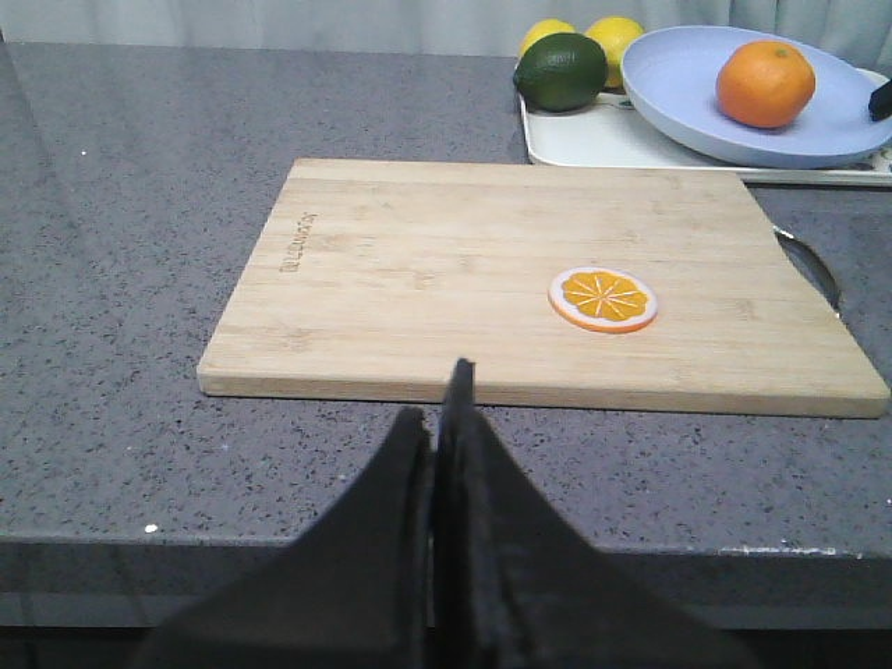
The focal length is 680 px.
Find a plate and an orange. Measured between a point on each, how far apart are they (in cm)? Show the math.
Plate: at (673, 63), depth ≈ 64.7 cm
Orange: at (767, 80), depth ≈ 54.7 cm
Offset in the image plane ≈ 6.3 cm
Depth offset = 64.7 − 54.7 = 10.0 cm
Straight-line distance = √(offset in the image plane² + depth offset²) = √(6.3² + 10.0²) = 11.8 cm
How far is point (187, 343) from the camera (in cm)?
36.7
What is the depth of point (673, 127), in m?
0.541
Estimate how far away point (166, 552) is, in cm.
27.4
